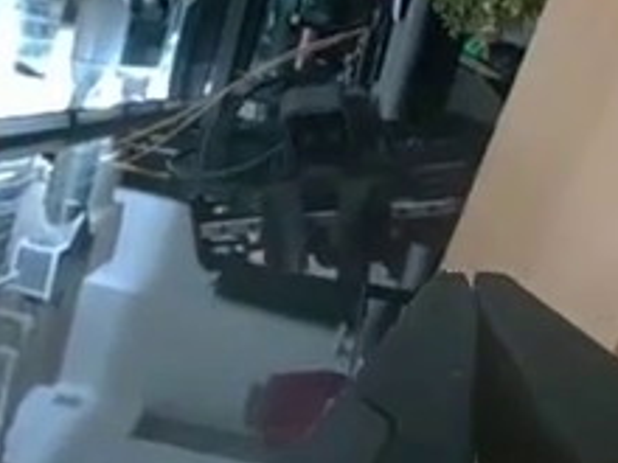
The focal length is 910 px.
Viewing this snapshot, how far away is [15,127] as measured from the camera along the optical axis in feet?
14.45

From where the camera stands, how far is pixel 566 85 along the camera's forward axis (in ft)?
1.00

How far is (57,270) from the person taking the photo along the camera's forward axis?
4.78m

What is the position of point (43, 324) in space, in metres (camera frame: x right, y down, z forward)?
(-1.396, 0.480, 5.085)

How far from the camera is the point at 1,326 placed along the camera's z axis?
15.596ft

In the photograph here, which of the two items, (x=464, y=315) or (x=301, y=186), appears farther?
(x=301, y=186)

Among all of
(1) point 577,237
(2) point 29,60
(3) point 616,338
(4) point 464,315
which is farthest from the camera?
(2) point 29,60

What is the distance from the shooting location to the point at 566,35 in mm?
320

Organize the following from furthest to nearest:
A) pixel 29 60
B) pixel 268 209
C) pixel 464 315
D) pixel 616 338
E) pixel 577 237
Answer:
1. pixel 29 60
2. pixel 268 209
3. pixel 577 237
4. pixel 616 338
5. pixel 464 315

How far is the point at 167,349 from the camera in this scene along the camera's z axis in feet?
16.54

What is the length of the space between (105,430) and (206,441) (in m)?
0.54

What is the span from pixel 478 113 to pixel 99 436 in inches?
169.69

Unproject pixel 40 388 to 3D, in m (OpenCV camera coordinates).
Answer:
(-1.399, 0.818, 5.073)

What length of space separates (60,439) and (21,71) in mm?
1940

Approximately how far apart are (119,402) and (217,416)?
52.6 centimetres

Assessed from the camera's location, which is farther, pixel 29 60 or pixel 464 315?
pixel 29 60

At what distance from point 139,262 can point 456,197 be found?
14.742ft

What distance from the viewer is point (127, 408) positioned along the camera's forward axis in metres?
5.06

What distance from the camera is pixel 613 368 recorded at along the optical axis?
79 mm

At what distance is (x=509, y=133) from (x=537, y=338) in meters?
0.30

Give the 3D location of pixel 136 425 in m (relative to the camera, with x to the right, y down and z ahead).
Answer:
(-0.895, 1.014, 5.058)

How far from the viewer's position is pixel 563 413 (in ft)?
0.23
